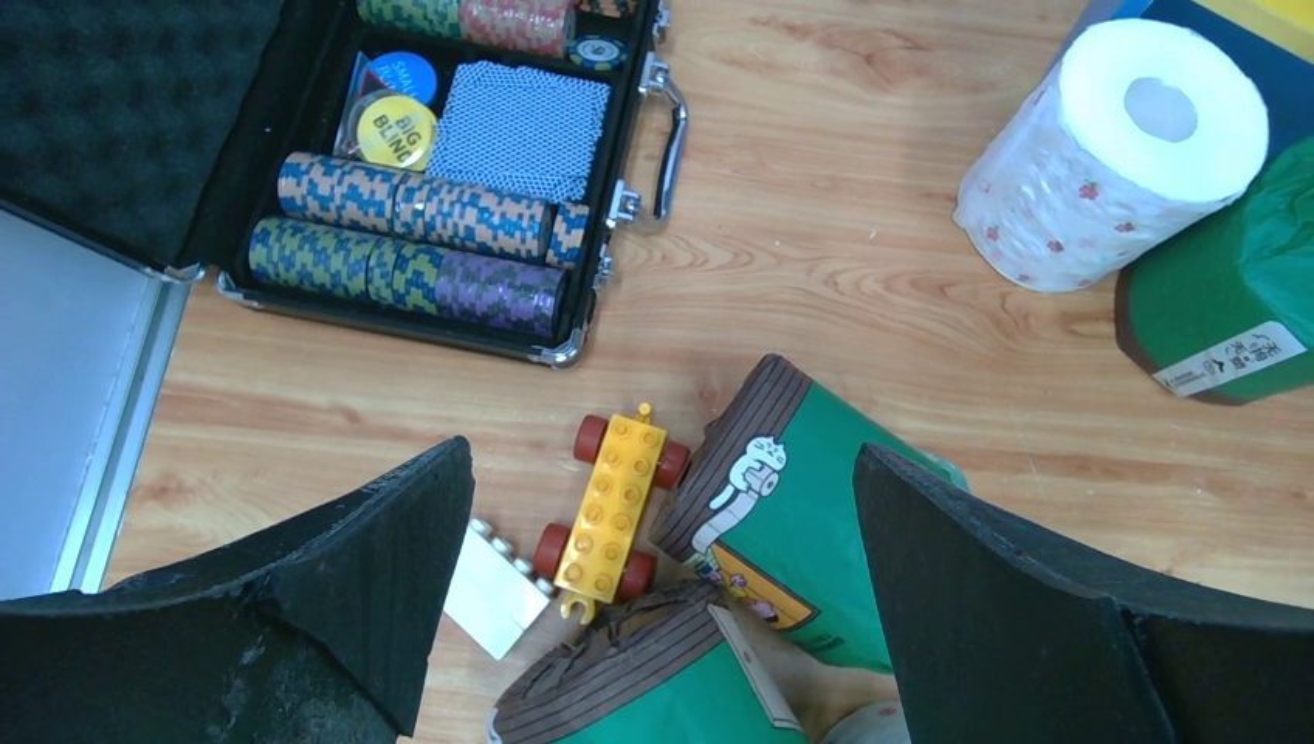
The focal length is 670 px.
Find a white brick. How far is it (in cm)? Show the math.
Pixel: (496, 589)
Opposite edges: (454, 622), (514, 559)
Apparent size = √((514 − 454)² + (622 − 559)²) = 87 px
Actual size ≈ 4.3 cm
Depth = focal length × actual size / apparent size = 670 × 4.3 / 87 = 33.1 cm
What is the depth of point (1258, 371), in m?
0.34
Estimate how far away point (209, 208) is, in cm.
37.1
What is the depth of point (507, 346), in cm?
37.2
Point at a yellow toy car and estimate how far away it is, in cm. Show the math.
Pixel: (612, 504)
Opposite edges: (580, 607), (647, 405)
Apparent size = √((647 − 580)² + (607 − 405)²) = 213 px
Actual size ≈ 11.3 cm
Depth = focal length × actual size / apparent size = 670 × 11.3 / 213 = 35.5 cm
